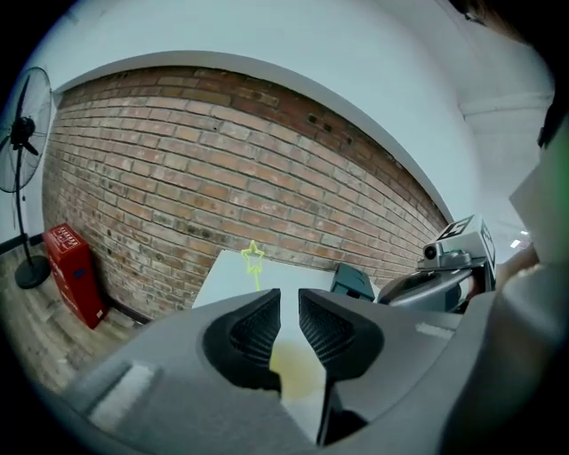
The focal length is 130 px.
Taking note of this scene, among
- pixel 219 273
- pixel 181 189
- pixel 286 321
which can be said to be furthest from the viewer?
pixel 181 189

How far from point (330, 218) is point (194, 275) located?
0.664m

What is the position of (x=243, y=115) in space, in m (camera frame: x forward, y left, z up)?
(0.409, 0.159, 0.420)

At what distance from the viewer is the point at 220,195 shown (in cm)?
46.6

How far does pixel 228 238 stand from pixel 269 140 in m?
0.412

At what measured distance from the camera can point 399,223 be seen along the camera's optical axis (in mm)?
694

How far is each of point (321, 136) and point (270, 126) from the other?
21.0 cm

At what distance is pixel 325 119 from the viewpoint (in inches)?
18.48

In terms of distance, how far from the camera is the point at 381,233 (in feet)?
2.209

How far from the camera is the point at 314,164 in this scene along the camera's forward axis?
51.0 centimetres

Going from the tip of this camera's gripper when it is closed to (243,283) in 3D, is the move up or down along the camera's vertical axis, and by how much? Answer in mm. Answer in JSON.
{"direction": "down", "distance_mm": 117}

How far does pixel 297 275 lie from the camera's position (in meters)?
0.517

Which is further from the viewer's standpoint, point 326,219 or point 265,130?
point 326,219

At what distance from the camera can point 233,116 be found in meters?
0.403

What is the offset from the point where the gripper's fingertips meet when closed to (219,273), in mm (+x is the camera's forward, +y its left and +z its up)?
(257, 207, -89)

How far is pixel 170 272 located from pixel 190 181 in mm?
424

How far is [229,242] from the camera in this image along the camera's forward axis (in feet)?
1.685

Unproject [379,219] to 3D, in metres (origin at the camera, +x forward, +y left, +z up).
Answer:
(0.646, -0.512, 0.033)

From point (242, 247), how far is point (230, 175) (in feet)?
0.936

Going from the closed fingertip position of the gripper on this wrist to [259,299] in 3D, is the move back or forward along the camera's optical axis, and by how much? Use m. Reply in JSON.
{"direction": "back", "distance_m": 0.018}

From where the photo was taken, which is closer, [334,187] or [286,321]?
[286,321]

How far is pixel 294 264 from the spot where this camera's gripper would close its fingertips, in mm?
505

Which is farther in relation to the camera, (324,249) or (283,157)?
(324,249)

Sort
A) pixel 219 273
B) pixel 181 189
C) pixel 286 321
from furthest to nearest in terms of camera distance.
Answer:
pixel 181 189 → pixel 219 273 → pixel 286 321

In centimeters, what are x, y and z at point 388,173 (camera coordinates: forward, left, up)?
(59.4, -56.1, 28.4)

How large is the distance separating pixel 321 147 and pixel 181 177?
1.850ft

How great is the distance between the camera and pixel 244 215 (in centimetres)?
50.1
